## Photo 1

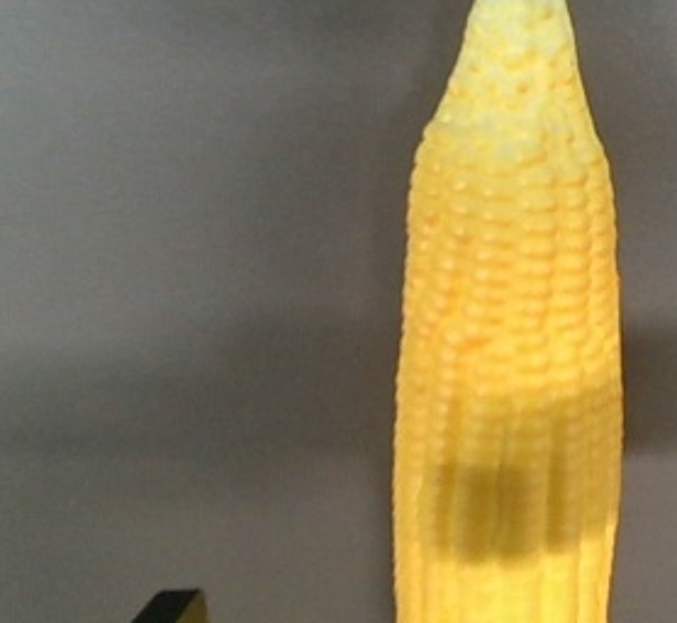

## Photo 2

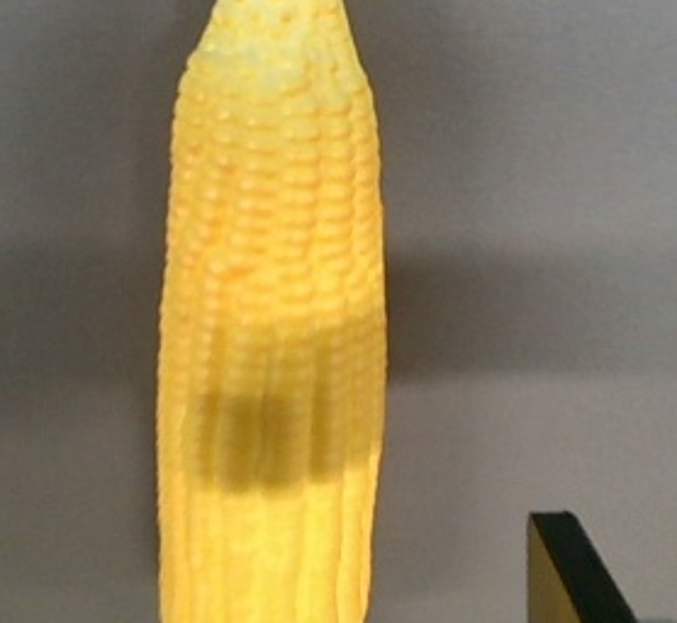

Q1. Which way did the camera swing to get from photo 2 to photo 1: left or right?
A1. Left.

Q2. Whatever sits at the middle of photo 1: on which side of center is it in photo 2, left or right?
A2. Left.

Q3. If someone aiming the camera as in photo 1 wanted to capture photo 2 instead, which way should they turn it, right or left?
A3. Right.

